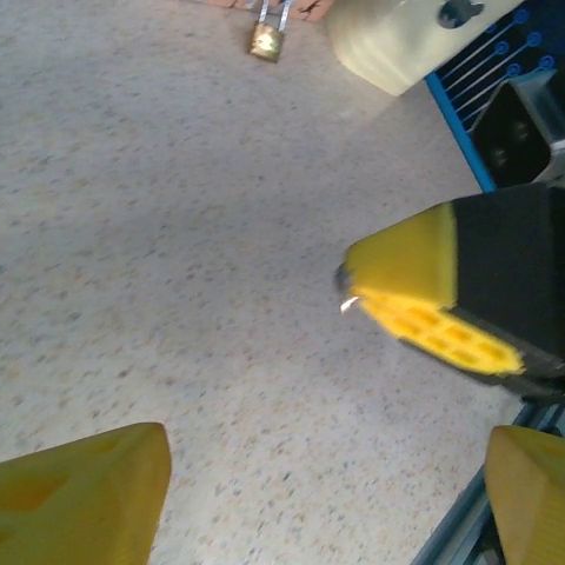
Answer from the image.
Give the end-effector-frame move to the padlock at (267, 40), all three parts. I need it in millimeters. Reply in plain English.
The move is 53 mm to the left, 80 mm up and 376 mm forward.

